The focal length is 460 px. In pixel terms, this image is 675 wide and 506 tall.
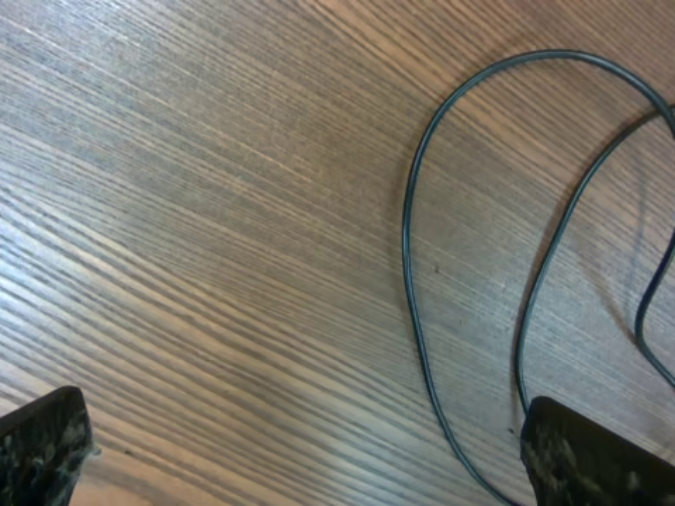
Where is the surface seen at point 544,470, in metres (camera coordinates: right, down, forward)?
(0.040, 0.042, 0.090)

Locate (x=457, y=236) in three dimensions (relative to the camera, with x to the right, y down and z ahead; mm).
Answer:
(56, -8, 216)

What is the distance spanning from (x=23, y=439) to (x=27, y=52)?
0.505 feet

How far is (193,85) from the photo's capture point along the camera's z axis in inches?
6.94

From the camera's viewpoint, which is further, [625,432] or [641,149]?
[625,432]

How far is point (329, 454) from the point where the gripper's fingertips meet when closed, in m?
0.17

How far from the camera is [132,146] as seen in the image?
0.589 ft

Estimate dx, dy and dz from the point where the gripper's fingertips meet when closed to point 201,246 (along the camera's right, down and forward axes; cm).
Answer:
(-5.3, -3.7, 10.3)

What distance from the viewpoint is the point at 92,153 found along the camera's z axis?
178 mm

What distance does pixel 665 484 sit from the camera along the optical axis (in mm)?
63

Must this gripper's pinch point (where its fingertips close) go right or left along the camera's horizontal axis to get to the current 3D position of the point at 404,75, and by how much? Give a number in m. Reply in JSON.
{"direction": "right", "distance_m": 0.034}

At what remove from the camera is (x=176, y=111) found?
0.585 feet

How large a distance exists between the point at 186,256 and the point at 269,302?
43 mm

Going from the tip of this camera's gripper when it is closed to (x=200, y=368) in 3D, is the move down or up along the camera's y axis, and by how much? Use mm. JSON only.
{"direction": "down", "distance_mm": 22}

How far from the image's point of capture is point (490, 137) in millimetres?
203

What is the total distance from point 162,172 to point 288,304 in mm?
81

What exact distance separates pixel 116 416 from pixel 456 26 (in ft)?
0.77

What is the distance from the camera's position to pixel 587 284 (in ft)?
0.78

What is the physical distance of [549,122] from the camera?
0.675 feet

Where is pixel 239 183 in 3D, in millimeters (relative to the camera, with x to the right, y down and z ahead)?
(-42, -29, 191)

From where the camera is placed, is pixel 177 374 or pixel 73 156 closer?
pixel 73 156

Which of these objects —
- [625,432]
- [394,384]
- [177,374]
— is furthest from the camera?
[625,432]

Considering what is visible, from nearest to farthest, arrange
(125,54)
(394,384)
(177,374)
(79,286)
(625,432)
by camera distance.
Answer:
(125,54)
(79,286)
(177,374)
(394,384)
(625,432)

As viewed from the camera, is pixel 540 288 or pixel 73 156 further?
pixel 540 288

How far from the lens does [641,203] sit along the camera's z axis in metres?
0.23

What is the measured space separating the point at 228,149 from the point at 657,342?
0.25 meters

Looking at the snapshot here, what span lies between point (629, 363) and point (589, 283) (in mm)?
61
